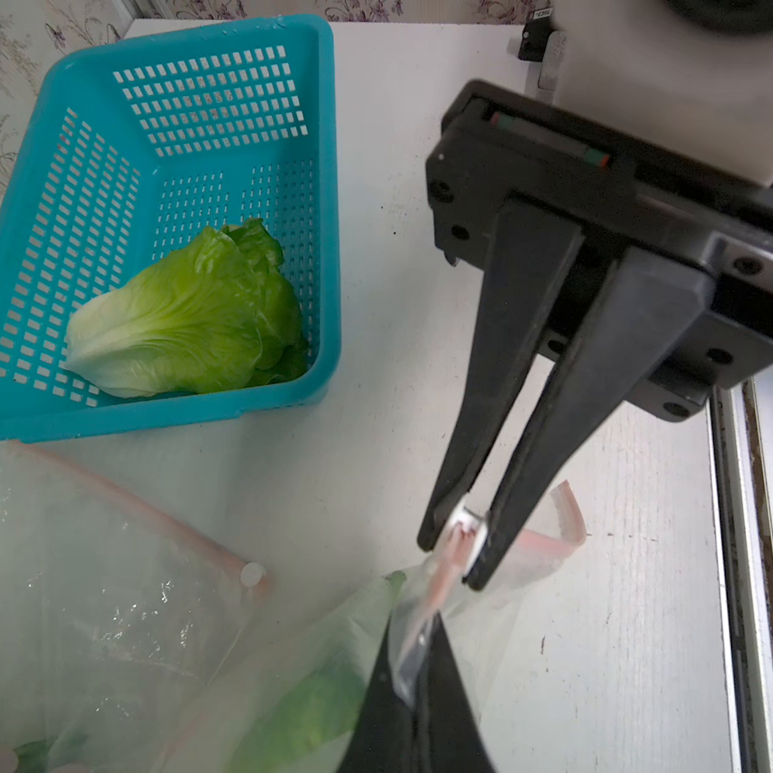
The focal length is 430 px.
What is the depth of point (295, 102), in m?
0.440
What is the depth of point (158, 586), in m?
0.327
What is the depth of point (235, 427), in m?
0.370
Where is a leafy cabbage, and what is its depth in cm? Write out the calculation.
Position in the image: (200, 328)
Opposite edges: (65, 333), (294, 295)
Span in the image = √((294 - 65)² + (333 - 295)²) = 232 px
Physical span ≈ 17.6 cm
Depth = focal length · physical span / span in the image = 430 · 17.6 / 232 = 32.6 cm
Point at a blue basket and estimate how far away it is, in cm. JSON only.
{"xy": [182, 127], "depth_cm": 45.1}
